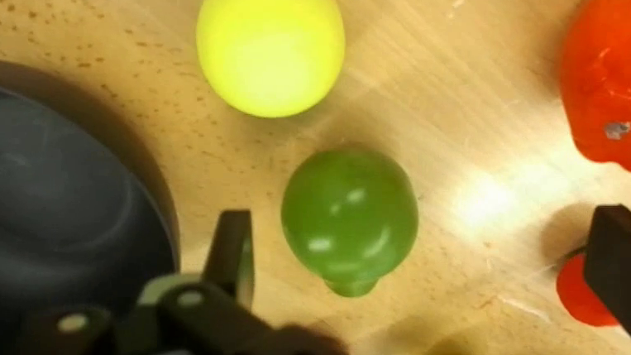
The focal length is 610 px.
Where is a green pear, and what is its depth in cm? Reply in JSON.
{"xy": [350, 220], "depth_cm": 25.4}
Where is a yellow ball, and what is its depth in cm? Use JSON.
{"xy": [272, 40], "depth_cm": 20.5}
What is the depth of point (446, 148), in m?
0.297
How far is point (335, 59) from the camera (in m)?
0.224
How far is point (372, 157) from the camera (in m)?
0.264
